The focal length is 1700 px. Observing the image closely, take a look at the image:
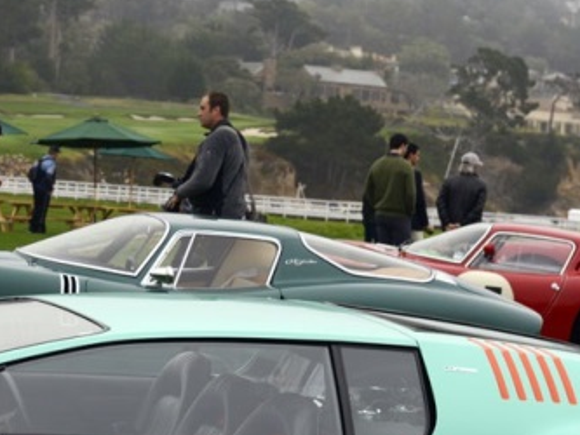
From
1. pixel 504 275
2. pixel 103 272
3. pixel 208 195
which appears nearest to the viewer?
pixel 103 272

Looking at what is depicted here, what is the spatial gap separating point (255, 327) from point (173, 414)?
450 millimetres

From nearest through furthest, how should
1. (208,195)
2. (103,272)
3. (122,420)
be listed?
1. (122,420)
2. (103,272)
3. (208,195)

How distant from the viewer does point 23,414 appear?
17.7ft

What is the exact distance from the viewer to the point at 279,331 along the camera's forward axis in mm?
5824

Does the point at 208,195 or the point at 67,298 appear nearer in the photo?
the point at 67,298

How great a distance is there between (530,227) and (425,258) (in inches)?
38.2

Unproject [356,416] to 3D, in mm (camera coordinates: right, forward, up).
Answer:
(220, 5744, -667)

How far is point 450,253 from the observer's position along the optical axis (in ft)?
49.7

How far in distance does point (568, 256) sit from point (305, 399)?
9281 millimetres

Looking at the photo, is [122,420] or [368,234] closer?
[122,420]

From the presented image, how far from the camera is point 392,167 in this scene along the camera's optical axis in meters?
17.6

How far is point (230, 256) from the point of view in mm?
10284

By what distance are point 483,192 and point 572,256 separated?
15.1 feet

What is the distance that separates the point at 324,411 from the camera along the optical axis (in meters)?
5.73

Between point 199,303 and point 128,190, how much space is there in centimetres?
6305

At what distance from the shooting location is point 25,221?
34770mm

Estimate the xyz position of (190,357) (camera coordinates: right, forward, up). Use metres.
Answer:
(-0.33, 5.68, -0.47)

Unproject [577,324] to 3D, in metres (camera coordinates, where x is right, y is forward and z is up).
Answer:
(2.39, 14.47, -0.89)

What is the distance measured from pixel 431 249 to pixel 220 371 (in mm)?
9744

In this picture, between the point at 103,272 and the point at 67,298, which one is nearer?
the point at 67,298

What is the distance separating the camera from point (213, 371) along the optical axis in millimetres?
5675

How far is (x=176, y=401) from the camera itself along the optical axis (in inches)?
221
